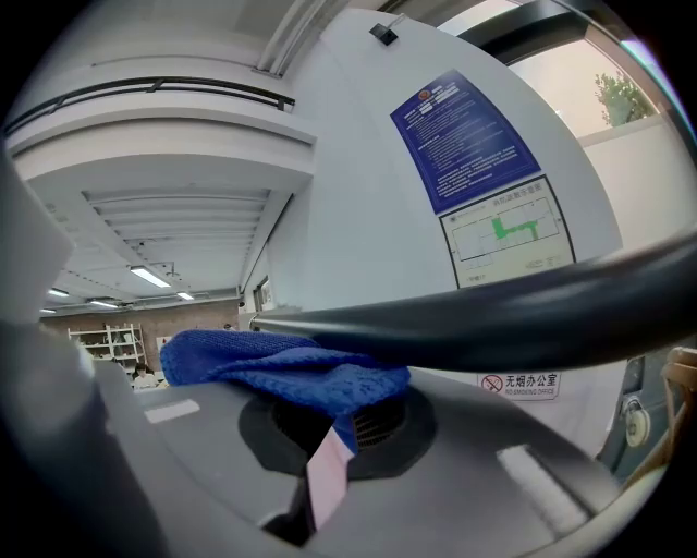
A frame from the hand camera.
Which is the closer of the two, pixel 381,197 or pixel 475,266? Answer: pixel 475,266
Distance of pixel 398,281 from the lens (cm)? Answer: about 54.2 cm
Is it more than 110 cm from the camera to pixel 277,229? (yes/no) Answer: yes
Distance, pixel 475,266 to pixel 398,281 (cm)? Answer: about 24.6 cm
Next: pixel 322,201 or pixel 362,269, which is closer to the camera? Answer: pixel 362,269
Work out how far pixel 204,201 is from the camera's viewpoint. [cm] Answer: about 115.1 cm
